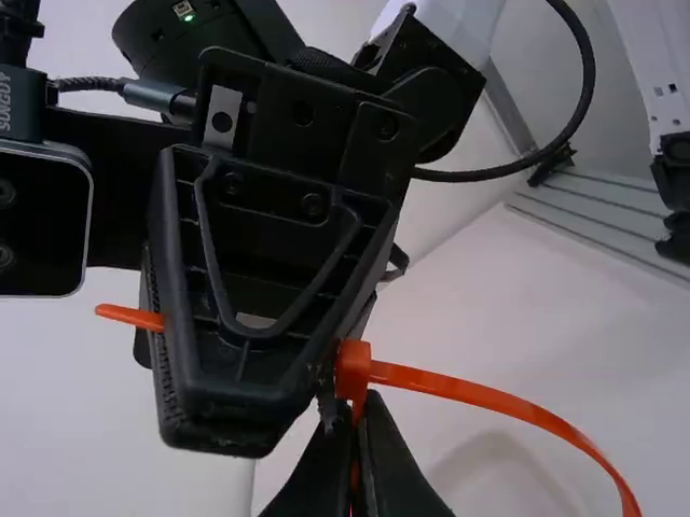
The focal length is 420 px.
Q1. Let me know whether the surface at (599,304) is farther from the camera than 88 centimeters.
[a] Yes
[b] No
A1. [b]

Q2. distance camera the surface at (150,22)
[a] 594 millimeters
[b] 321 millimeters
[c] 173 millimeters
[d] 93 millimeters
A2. [c]

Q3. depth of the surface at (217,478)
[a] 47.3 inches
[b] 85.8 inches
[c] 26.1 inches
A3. [c]

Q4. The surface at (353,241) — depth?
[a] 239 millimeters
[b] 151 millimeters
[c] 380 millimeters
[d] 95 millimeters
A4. [d]

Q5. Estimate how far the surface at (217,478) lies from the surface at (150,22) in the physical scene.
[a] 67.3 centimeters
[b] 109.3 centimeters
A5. [a]

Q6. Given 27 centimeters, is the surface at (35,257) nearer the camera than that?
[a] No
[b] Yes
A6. [b]

